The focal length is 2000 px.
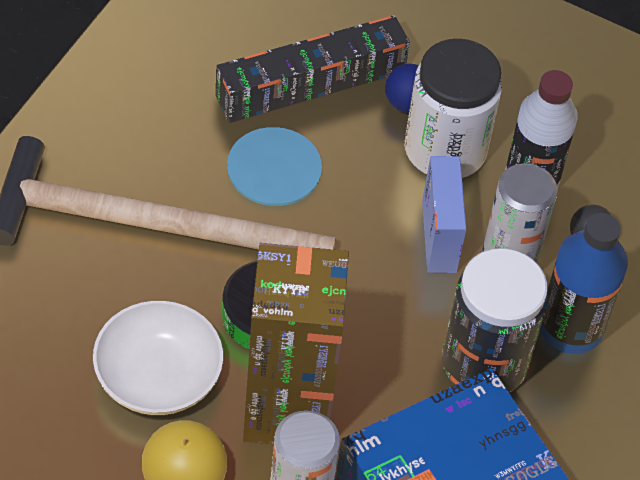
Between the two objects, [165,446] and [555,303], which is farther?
[555,303]

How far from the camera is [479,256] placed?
1729 mm

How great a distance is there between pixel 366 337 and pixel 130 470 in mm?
253

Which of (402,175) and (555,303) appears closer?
(555,303)

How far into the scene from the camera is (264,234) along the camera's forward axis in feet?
6.107

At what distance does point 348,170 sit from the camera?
1940 millimetres

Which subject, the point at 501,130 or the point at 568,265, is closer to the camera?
the point at 568,265

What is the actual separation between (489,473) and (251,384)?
21.5cm

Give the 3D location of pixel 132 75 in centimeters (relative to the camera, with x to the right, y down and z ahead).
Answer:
(-18.6, -16.4, 198.8)

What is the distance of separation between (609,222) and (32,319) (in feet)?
1.733

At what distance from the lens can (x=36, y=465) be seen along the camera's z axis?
5.707ft

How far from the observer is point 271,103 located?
1.963 meters

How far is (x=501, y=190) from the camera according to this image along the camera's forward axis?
177.5 cm

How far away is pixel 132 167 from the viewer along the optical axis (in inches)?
75.78

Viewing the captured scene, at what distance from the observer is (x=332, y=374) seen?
1658mm

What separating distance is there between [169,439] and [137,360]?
13.2 cm

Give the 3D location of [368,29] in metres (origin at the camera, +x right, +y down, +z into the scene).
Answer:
(0.048, -0.208, 1.977)
